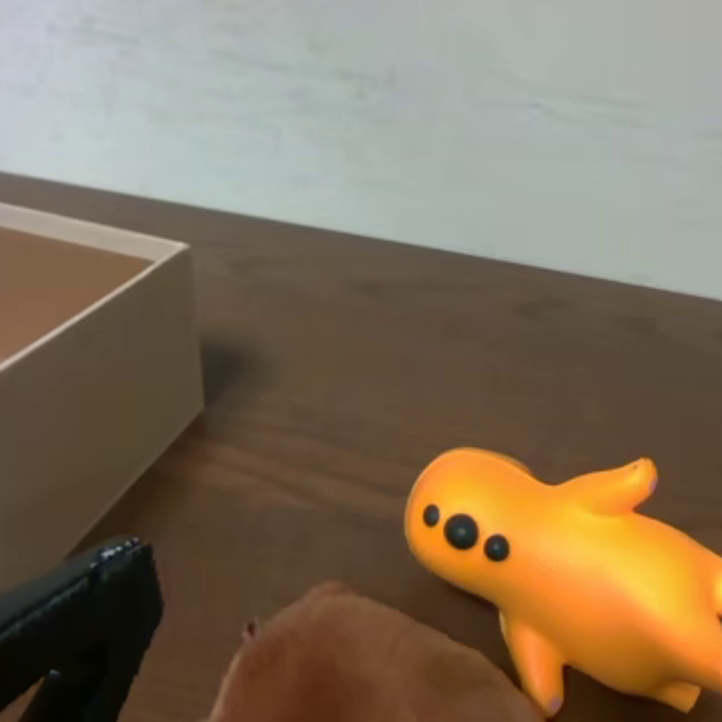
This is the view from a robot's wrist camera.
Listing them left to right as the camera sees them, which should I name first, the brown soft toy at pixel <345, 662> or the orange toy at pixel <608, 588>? the brown soft toy
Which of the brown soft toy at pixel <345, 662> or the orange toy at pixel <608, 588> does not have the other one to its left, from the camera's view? the brown soft toy
